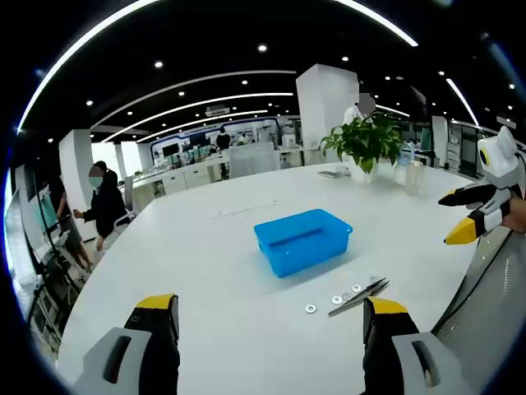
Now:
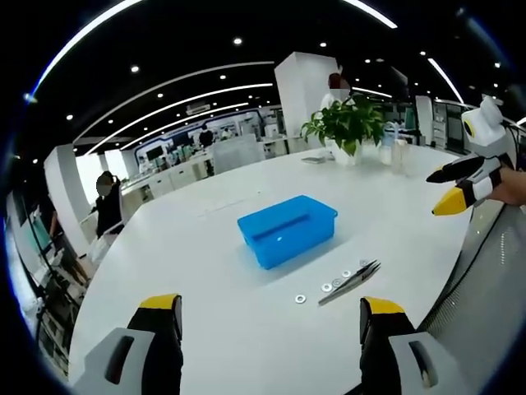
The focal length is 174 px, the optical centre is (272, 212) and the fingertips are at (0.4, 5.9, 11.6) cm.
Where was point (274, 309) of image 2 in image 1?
[284, 316]
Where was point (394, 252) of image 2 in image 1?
[403, 271]
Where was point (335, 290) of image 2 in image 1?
[344, 303]
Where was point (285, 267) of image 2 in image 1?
[298, 276]
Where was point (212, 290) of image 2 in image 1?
[222, 292]
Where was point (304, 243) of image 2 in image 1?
[318, 255]
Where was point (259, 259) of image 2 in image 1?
[273, 267]
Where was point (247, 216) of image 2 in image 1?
[264, 224]
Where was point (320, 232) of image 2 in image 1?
[333, 246]
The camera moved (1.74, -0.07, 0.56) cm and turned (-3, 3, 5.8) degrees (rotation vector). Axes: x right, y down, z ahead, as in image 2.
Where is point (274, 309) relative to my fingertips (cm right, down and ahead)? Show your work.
Match in image 1: (284, 316)
Lens distortion: too large to triangulate
Depth ~ 22.1 cm
Right of the camera ~ 0.2 cm
Down from the camera ~ 13.7 cm
Offset = (right, down, depth) - fingertips = (0.2, 13.7, 22.1) - (0.4, 5.9, 11.6) = (-0.2, 7.8, 10.5) cm
Between the fingers? no
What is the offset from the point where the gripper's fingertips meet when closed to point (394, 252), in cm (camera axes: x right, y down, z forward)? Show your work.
Match in image 1: (403, 271)
Lens distortion: too large to triangulate
Depth ~ 25.4 cm
Right of the camera ~ 22.2 cm
Down from the camera ~ 7.2 cm
Offset = (right, down, depth) - fingertips = (22.2, 7.2, 25.4) - (0.4, 5.9, 11.6) = (21.8, 1.3, 13.8) cm
Between the fingers? no
